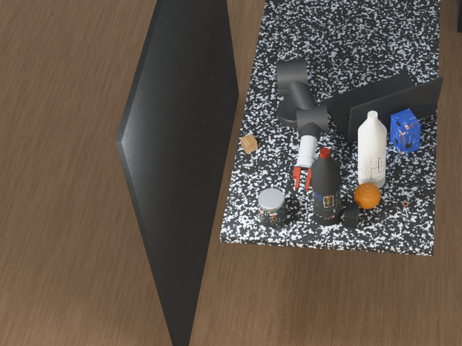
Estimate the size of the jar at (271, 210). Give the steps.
True span ≈ 12.6 cm
Endpoints: (269, 188), (274, 227)
Span in pixels = √((274 − 269)² + (227 − 188)²) = 39 px
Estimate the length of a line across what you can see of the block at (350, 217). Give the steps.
True span ≈ 7.3 cm
Endpoints: (350, 227), (352, 204)
Span in pixels = √((352 − 350)² + (227 − 204)²) = 23 px
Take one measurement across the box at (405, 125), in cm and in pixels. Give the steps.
True span ≈ 14.7 cm
Endpoints: (404, 154), (406, 110)
Span in pixels = √((406 − 404)² + (154 − 110)²) = 44 px
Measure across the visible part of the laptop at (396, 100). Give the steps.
True span ≈ 38.2 cm
Endpoints: (334, 122), (441, 85)
Span in pixels = √((441 − 334)² + (122 − 85)²) = 113 px
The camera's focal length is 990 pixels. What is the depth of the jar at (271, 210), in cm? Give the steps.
Depth = focal length × true span ÷ span in pixels = 990 × 12.6 ÷ 39 = 319.8 cm
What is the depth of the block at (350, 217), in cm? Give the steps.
Depth = focal length × true span ÷ span in pixels = 990 × 7.3 ÷ 23 = 314.2 cm
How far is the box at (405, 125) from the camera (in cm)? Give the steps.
Depth = focal length × true span ÷ span in pixels = 990 × 14.7 ÷ 44 = 330.8 cm
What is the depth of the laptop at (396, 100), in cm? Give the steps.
Depth = focal length × true span ÷ span in pixels = 990 × 38.2 ÷ 113 = 334.7 cm
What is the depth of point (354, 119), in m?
3.20
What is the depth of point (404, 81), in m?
3.47
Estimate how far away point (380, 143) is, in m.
3.03
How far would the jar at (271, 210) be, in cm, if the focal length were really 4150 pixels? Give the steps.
Depth = focal length × true span ÷ span in pixels = 4150 × 12.6 ÷ 39 = 1340.8 cm
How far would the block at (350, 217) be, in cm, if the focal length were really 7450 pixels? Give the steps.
Depth = focal length × true span ÷ span in pixels = 7450 × 7.3 ÷ 23 = 2364.6 cm
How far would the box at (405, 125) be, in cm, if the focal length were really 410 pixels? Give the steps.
Depth = focal length × true span ÷ span in pixels = 410 × 14.7 ÷ 44 = 137.0 cm
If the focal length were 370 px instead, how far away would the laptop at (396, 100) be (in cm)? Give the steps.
Depth = focal length × true span ÷ span in pixels = 370 × 38.2 ÷ 113 = 125.1 cm
